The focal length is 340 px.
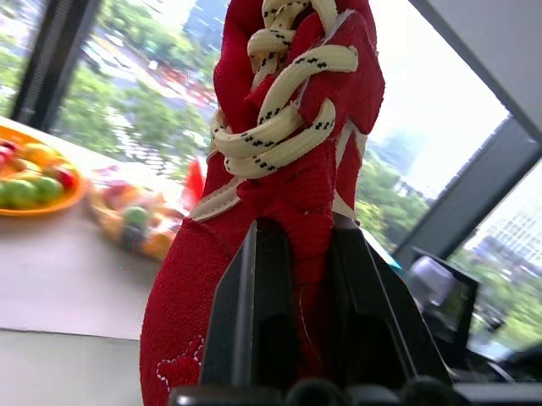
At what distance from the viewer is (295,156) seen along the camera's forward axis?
0.08m

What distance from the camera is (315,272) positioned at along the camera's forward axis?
0.07 m

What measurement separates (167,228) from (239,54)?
1.084 ft

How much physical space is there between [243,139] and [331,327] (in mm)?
47

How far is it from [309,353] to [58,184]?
0.43m

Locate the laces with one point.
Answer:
(284, 101)

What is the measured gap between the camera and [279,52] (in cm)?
9.4

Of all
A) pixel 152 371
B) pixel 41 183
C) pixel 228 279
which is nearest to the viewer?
pixel 228 279

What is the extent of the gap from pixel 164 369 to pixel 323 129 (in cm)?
7.5

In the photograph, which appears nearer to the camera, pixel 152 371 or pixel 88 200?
pixel 152 371

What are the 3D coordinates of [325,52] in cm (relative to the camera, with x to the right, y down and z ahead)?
(1.3, -3.5, 7.7)

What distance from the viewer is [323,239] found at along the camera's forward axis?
0.241 feet

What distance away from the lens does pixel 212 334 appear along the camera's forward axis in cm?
6.0

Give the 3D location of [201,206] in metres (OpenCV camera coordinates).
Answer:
(-0.023, 0.001, 0.112)

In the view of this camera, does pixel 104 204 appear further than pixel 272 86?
Yes

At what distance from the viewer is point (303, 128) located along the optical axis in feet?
0.26

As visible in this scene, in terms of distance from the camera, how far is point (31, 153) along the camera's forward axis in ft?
1.36

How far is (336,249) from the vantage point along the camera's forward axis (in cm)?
7.0
